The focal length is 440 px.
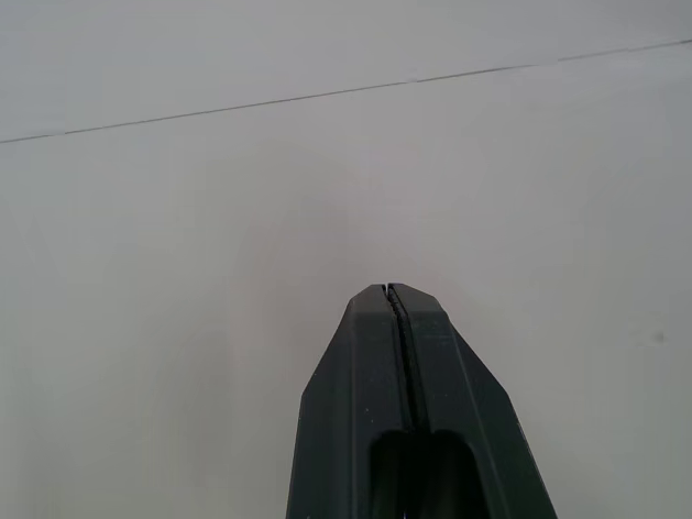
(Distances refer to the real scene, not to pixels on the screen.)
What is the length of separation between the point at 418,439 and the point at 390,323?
2.0cm

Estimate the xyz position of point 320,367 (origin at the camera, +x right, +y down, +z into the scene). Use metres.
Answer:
(-0.004, 0.017, 0.069)

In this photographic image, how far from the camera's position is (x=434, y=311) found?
7.5 cm

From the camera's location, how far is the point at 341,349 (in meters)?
0.069

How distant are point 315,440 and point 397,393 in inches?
0.51

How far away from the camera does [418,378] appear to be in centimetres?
6.3

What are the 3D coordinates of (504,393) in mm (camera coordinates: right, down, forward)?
(23, 20, 64)

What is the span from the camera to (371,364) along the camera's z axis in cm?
6.5

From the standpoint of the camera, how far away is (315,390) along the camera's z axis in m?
0.065

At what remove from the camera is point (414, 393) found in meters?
0.062

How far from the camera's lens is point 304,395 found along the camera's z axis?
66mm

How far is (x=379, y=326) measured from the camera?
0.072 meters

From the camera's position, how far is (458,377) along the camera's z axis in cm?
6.4

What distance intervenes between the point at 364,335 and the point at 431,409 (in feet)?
0.053

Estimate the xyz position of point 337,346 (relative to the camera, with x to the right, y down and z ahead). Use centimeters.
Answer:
(-0.1, 1.4, 7.0)
